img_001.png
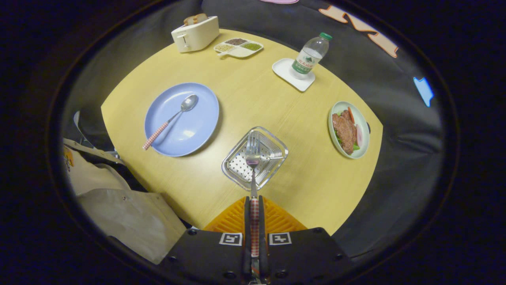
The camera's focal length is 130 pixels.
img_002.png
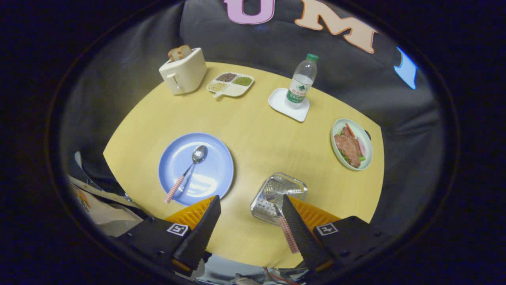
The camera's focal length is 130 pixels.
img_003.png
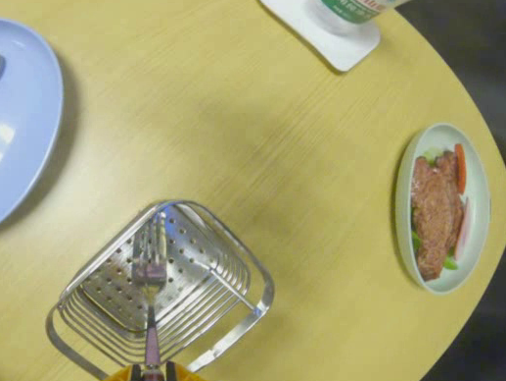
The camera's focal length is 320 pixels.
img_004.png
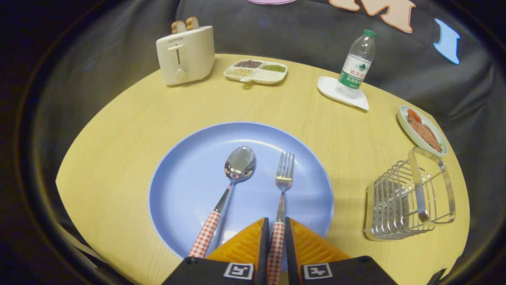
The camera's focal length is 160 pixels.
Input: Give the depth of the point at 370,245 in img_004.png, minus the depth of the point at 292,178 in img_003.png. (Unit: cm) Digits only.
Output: -14.8
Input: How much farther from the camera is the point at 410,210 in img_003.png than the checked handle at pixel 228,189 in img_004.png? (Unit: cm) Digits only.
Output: 11.4
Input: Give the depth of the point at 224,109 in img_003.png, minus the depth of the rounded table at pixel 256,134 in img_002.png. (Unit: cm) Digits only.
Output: -10.9
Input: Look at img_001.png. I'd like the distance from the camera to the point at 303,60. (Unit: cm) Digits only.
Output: 26.0
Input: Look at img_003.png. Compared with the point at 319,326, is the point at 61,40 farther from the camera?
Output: no
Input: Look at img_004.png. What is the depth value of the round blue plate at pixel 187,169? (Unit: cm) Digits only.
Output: 20.3
